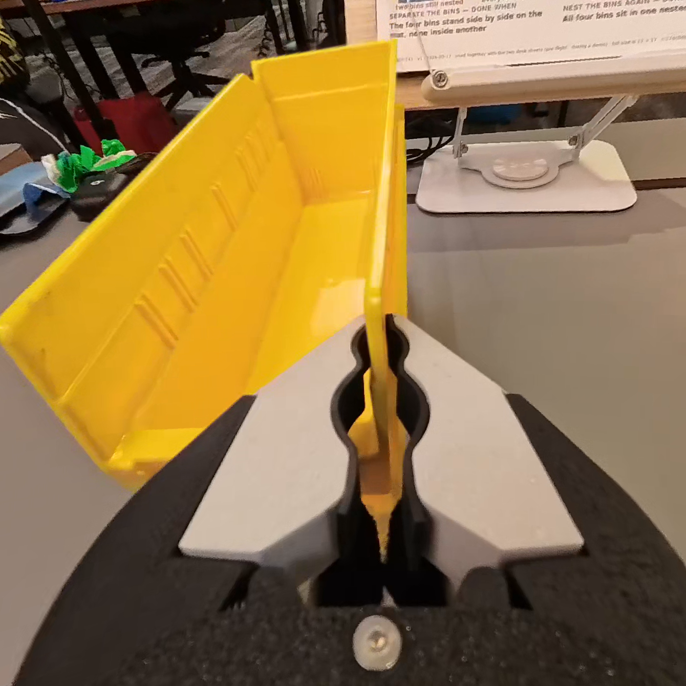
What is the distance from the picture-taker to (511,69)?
1.019 feet

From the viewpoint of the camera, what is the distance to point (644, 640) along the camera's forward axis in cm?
4.8

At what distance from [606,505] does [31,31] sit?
15.223ft

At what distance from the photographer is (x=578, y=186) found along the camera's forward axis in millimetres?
428

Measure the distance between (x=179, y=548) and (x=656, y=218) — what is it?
47.7cm

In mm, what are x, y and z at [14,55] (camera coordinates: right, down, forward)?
(-794, -704, 1136)

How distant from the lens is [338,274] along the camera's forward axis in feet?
0.953

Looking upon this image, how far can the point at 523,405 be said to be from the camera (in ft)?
0.289

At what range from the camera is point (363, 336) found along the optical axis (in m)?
0.121

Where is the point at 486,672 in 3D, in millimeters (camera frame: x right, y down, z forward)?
(17, 38, 44)

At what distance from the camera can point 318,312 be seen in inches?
10.57

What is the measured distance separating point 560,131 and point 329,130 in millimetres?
380

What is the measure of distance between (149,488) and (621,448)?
257 mm

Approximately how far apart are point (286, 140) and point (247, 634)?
0.350 meters

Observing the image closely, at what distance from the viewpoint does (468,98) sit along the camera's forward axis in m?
0.338

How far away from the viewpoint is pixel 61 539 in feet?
0.859

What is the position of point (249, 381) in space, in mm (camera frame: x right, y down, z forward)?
(-51, 22, 241)
